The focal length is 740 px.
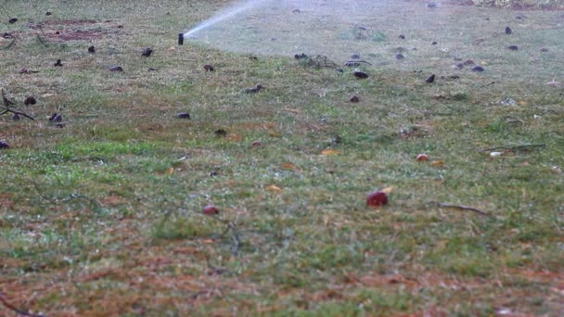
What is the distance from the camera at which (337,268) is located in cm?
289

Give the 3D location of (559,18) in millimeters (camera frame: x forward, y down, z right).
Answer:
(13641, -2576, 5092)

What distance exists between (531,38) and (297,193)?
8340 mm

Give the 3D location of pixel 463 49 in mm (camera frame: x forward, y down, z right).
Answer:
(10266, -1503, 2502)

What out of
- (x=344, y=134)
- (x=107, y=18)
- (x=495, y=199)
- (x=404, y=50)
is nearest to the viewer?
(x=495, y=199)

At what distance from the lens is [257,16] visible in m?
13.7

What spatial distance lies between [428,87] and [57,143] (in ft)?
12.3

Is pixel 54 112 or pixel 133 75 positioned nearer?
pixel 54 112

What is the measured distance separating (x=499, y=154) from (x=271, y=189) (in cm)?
177

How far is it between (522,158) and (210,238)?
2.52m

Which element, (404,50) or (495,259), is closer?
(495,259)

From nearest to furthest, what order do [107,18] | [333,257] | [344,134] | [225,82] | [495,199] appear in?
[333,257] → [495,199] → [344,134] → [225,82] → [107,18]

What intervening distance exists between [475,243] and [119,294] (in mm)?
1512

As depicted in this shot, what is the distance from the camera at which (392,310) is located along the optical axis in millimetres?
2523

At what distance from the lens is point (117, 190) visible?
399cm

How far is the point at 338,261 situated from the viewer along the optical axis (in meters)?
2.94

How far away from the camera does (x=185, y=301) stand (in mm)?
2602

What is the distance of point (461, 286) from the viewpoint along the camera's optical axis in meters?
2.73

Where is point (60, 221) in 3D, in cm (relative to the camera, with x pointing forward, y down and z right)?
(352, 30, -105)

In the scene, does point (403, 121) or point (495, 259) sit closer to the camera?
point (495, 259)

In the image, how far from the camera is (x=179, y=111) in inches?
244

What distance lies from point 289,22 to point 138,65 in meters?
5.09

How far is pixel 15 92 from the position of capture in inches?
271
